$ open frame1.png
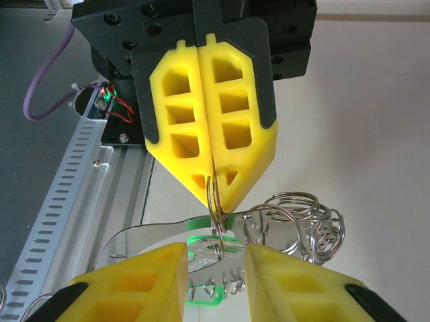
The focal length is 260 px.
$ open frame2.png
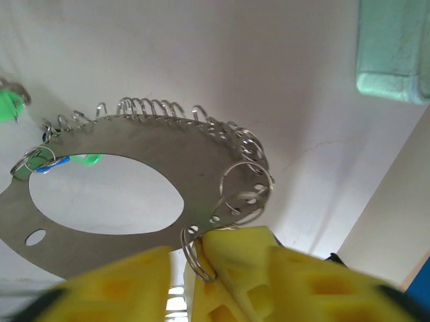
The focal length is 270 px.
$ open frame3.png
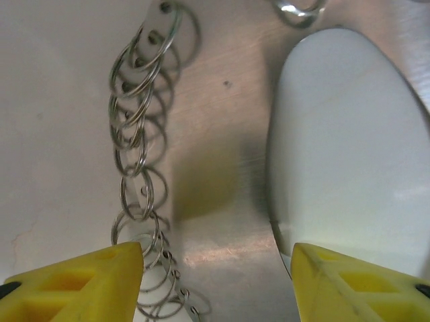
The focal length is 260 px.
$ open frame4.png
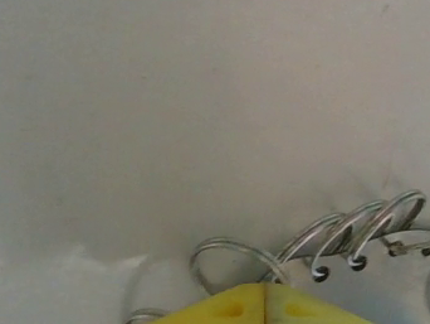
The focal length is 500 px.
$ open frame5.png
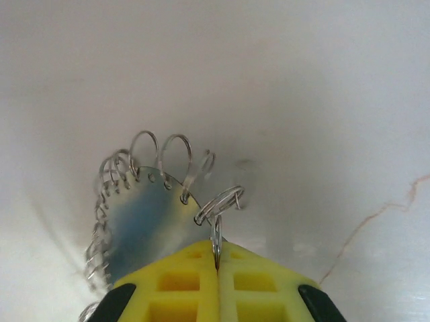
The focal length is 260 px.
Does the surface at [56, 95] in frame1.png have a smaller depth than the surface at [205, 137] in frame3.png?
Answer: no
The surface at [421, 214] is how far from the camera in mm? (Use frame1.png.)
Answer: roughly 319 mm
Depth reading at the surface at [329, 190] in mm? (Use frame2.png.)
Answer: roughly 497 mm
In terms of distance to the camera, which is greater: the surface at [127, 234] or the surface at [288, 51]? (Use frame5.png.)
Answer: the surface at [127, 234]
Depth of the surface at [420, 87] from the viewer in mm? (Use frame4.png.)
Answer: roughly 104 mm
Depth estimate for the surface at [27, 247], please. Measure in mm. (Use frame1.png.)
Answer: roughly 301 mm
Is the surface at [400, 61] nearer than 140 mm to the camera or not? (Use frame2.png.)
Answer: no
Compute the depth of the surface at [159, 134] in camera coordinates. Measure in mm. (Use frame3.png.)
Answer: roughly 96 mm
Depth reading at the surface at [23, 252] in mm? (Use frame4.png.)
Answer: roughly 100 mm
